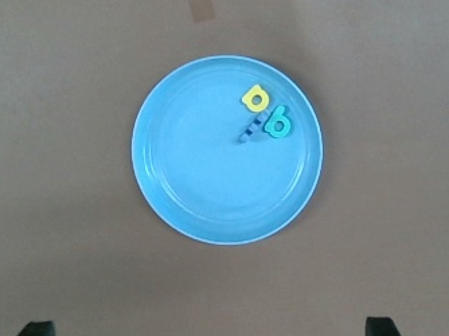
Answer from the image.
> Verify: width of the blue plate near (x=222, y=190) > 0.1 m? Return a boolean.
true
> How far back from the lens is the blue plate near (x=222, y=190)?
0.562 m
